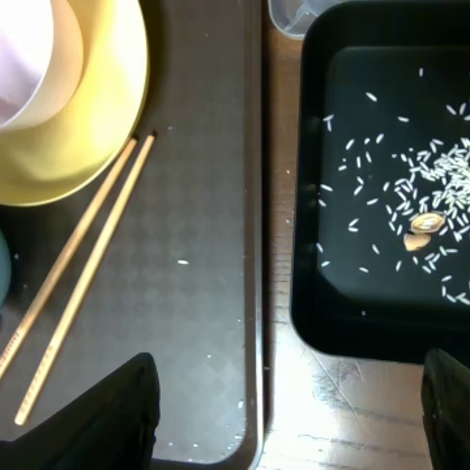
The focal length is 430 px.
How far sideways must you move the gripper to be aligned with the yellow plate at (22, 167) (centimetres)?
18.2 left
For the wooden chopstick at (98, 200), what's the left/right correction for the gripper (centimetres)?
12.7 left
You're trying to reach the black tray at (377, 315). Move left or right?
right
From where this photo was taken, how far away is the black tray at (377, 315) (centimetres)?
26.7
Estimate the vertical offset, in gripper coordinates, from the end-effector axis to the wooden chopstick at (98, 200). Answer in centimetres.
2.9 down
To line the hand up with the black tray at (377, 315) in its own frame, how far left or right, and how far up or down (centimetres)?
5.9 right, 8.7 down
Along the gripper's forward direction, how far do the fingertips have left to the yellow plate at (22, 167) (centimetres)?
21.3
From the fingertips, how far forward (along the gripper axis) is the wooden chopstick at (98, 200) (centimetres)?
20.0
